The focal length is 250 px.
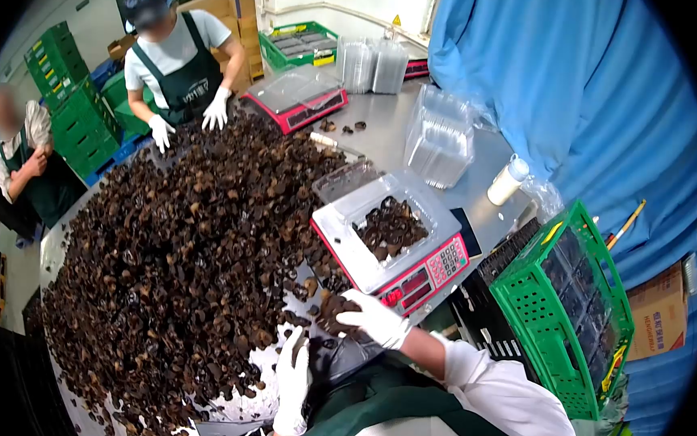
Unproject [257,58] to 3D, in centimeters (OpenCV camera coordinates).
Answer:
(-97.9, -178.8, 222.3)

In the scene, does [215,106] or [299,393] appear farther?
[215,106]

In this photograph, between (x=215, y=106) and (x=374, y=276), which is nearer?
(x=374, y=276)

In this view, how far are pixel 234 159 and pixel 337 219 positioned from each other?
399 mm

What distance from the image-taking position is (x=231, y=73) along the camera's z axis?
810 millimetres

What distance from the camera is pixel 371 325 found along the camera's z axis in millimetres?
380

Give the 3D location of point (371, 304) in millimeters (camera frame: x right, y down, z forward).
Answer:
(40, 144, 396)

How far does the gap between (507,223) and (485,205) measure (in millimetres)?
107

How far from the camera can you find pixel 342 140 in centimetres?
84.2

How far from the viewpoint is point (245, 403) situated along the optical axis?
425 mm

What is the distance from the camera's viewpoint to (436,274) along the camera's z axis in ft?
1.835

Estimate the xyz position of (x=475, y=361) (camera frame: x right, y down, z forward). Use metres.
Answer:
(0.216, 0.236, 0.326)

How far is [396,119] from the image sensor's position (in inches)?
42.96

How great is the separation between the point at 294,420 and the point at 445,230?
511 mm

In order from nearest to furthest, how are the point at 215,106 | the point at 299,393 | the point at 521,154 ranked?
the point at 299,393 < the point at 215,106 < the point at 521,154

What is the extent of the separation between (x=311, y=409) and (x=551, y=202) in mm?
1027

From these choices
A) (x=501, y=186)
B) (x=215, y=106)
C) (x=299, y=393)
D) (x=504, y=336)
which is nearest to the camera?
(x=299, y=393)

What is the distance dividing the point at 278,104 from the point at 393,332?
74.0cm

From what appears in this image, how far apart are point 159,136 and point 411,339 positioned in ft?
3.462

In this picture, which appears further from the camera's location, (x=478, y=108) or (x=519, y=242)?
(x=478, y=108)

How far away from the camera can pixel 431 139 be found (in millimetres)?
644

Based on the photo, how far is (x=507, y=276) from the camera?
539 mm

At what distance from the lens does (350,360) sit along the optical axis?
0.496 meters
